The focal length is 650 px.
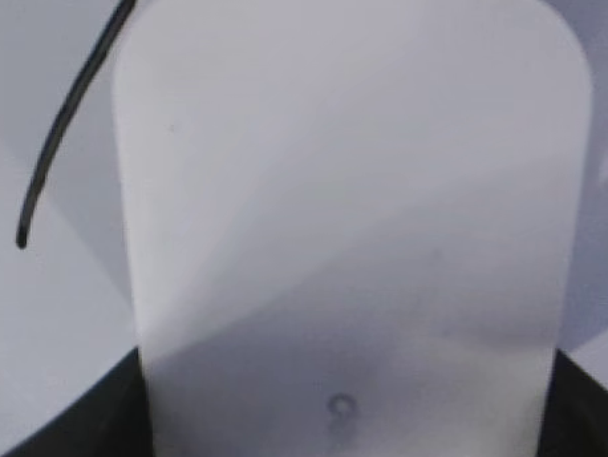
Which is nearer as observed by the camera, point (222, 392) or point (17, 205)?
point (222, 392)

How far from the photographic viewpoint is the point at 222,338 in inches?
3.98

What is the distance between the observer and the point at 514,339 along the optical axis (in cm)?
9.8

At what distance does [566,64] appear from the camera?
87 millimetres

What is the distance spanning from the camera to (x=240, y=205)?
0.311 ft

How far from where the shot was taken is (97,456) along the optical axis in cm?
8.2

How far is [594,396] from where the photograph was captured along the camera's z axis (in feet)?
0.295

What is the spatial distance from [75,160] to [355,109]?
0.209ft

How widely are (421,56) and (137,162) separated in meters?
0.042

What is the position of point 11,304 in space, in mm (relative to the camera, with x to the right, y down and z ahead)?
(-64, 17, 148)

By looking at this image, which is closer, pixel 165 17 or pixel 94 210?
pixel 165 17

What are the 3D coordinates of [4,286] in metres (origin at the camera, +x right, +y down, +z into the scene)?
(-0.064, 0.013, 0.146)

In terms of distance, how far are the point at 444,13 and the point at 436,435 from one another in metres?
0.066

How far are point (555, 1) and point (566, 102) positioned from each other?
0.028 metres

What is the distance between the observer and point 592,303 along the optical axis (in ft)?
0.429

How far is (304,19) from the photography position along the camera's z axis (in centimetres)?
8.8

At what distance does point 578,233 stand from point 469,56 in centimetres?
5.4

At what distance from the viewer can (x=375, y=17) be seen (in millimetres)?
87

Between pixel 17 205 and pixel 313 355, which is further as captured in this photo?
pixel 17 205

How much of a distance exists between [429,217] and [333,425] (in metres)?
0.039

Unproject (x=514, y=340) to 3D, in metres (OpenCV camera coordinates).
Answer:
(0.032, 0.017, 0.098)
